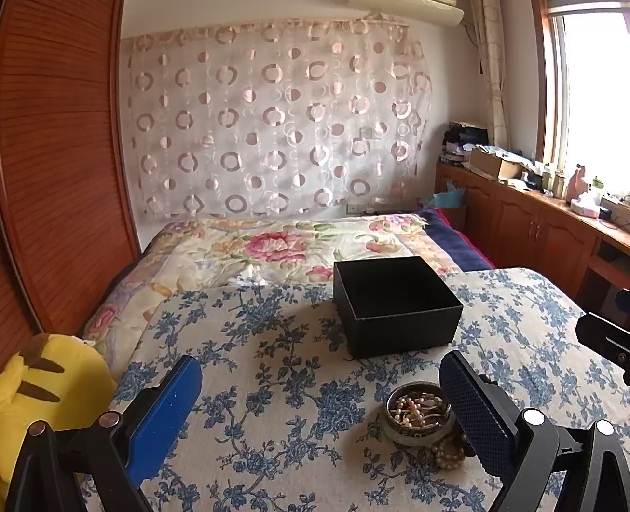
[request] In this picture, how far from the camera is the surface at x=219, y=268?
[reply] Roughly 1.109 m from the viewpoint.
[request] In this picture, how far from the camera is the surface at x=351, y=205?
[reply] Roughly 2.290 m from the viewpoint.
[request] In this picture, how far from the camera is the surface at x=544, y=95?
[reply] Roughly 1.328 m from the viewpoint.
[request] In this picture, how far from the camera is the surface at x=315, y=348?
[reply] Roughly 0.329 m from the viewpoint.
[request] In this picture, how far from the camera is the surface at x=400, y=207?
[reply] Roughly 2.282 m from the viewpoint.
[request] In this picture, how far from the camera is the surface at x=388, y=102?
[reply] Roughly 1.958 m from the viewpoint.
